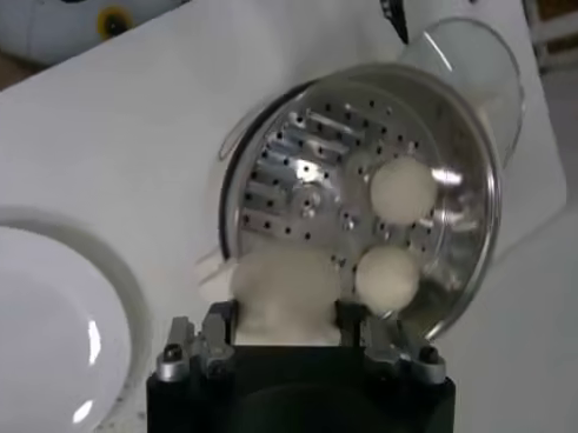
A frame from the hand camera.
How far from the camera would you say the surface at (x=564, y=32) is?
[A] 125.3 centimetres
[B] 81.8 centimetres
A
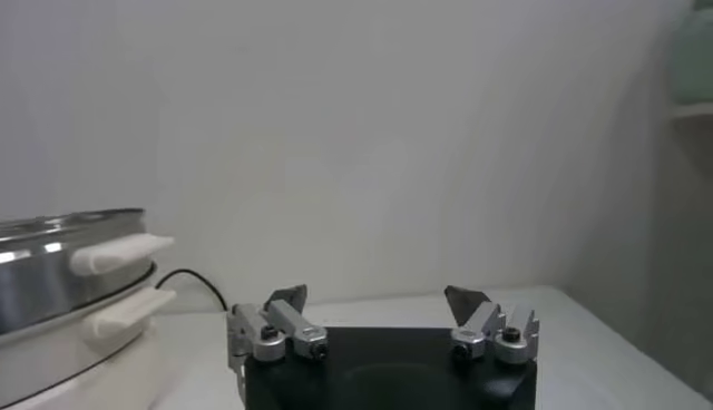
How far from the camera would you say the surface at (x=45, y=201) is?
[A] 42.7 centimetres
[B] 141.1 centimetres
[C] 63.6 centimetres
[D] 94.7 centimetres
C
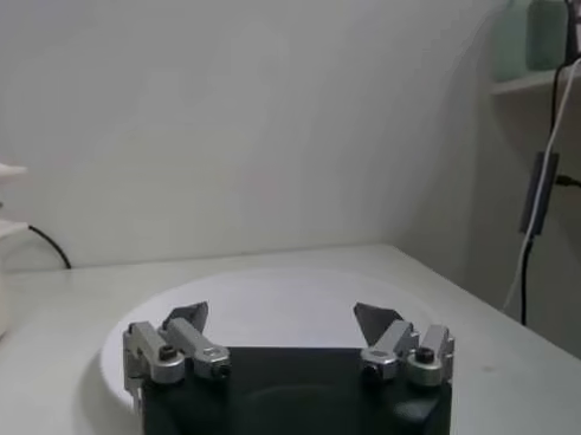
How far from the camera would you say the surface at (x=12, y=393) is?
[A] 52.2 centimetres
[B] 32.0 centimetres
B
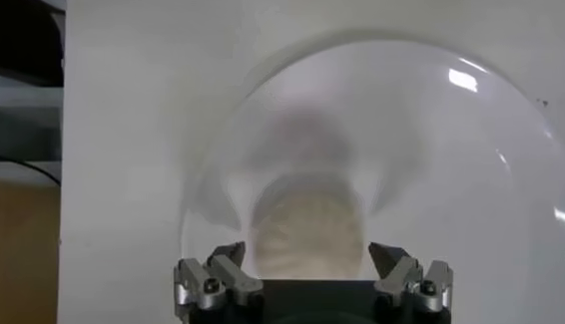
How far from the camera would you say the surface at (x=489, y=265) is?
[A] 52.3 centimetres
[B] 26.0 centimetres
B
